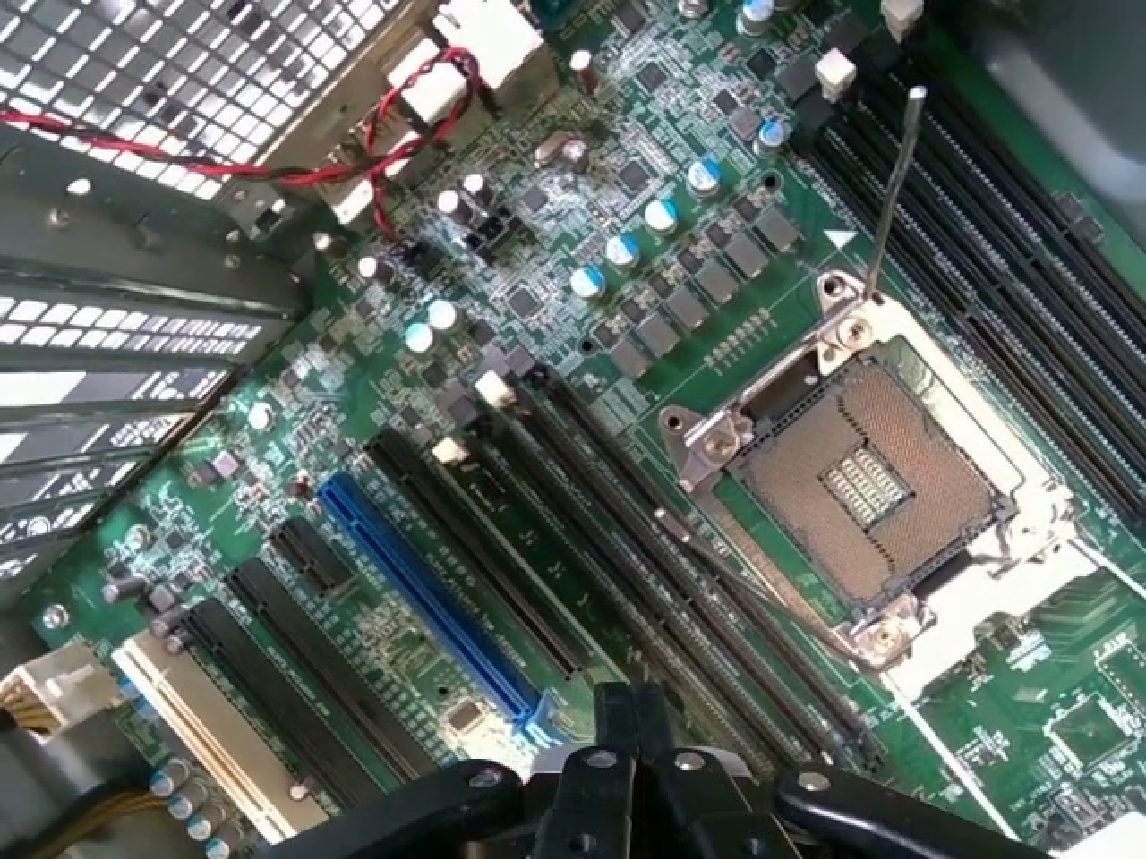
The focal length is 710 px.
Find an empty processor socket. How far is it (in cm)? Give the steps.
Pixel: (878, 485)
Endpoints: (798, 404), (937, 568)
Apparent size = sqrt((937 - 798)^2 + (568 - 404)^2) = 215 px
Physical size: about 5.9 cm
Depth = focal length * physical size / apparent size = 710 * 5.9 / 215 = 19.5 cm
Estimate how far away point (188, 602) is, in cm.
22.5
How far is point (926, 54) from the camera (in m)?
0.180
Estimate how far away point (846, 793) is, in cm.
8.9
